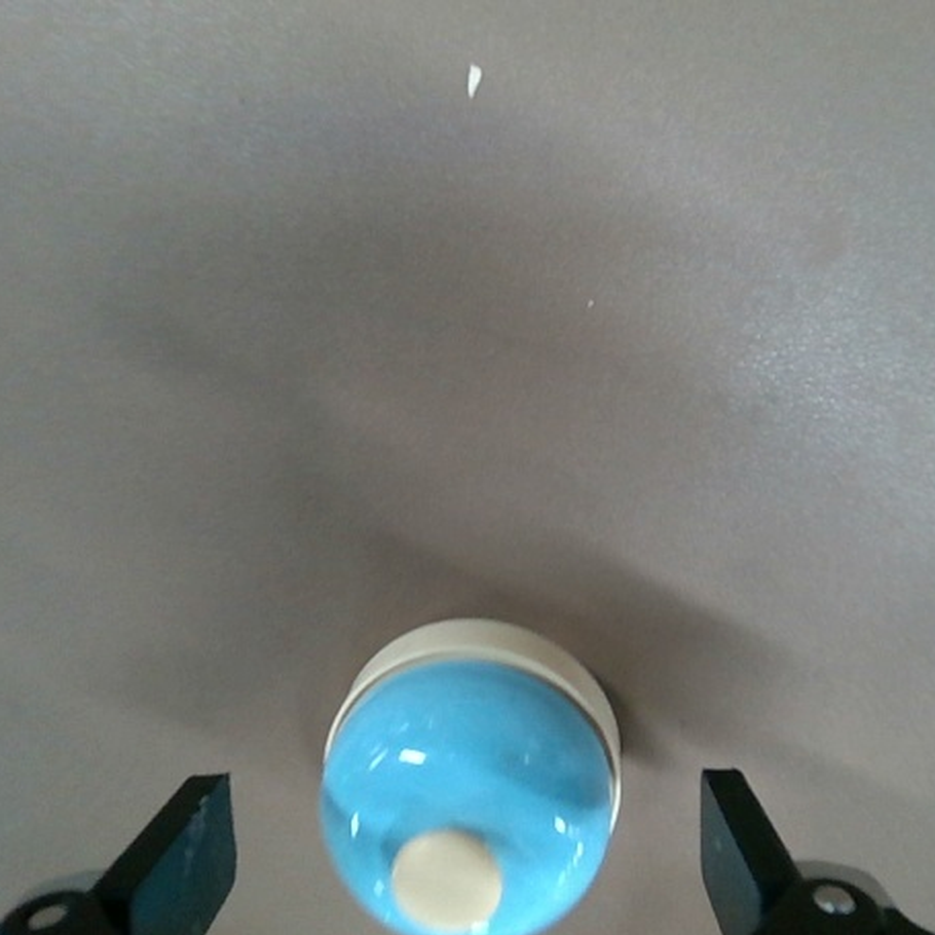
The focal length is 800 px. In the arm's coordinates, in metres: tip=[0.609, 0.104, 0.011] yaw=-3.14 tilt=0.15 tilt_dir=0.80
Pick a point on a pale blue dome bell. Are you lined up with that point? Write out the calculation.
Pale blue dome bell: pixel (469, 775)
Spot straight below the gripper: (466, 785)
Gap right in the picture ≈ 0.004 m
Gap up in the picture ≈ 0.014 m
Picture right, in the arm's axes = (cos(yaw), sin(yaw)) = (cos(-3.14), sin(-3.14)) = (-1.000, -0.002)
Picture up, in the arm's axes = (-sin(yaw), cos(yaw)) = (0.002, -1.000)
Move = gap right * picture right + gap up * picture up = 0.004 * (-1.000, -0.002) + 0.014 * (0.002, -1.000) = (-0.004, -0.014) m
Goal = tip + move = (0.609, 0.104) + (-0.004, -0.014) = (0.605, 0.090) m
Distance to move = sqrt((-0.004)^2 + (-0.014)^2) = 0.015 m
Lined up (within 0.02 m)? 0.015 < 0.02, so yes
